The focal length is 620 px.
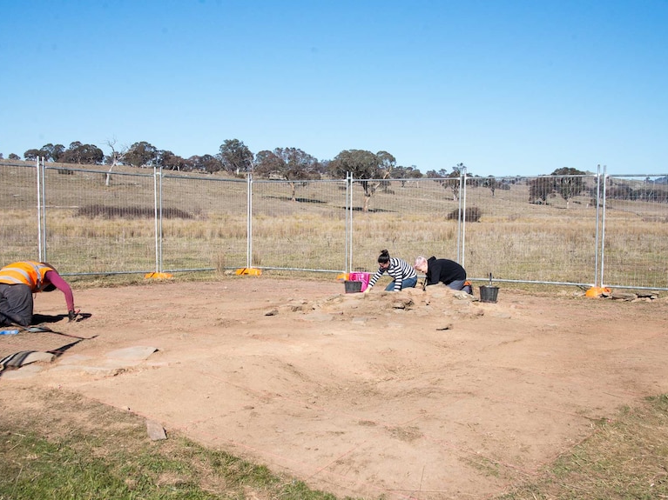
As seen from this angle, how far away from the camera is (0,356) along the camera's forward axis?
743cm

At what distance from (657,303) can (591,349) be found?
209 inches

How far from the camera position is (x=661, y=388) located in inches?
262

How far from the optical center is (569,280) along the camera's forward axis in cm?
1581

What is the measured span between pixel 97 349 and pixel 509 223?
2139 cm

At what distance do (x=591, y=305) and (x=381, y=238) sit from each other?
48.8 ft

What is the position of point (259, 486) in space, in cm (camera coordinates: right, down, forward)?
(-50, 160, 421)

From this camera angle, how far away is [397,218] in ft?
114

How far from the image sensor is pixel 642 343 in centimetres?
900

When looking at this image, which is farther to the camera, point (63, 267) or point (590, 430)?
point (63, 267)

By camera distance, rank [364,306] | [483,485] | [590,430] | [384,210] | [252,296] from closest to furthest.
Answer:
[483,485] → [590,430] → [364,306] → [252,296] → [384,210]

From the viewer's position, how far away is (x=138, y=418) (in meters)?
5.38

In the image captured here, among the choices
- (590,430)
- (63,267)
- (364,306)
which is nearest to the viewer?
(590,430)

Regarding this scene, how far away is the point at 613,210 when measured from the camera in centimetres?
1714

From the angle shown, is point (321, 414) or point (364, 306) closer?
point (321, 414)

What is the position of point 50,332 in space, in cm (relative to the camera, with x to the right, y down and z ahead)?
(-408, 119, 891)

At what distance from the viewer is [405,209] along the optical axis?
34.5 m

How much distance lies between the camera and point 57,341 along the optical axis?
834cm

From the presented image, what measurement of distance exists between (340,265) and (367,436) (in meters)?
14.1

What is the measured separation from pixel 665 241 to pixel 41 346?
22669 millimetres

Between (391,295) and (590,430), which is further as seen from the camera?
(391,295)

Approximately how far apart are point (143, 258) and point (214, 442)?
1584 cm

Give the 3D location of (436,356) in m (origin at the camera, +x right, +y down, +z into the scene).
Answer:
(1.34, 1.38, 8.13)
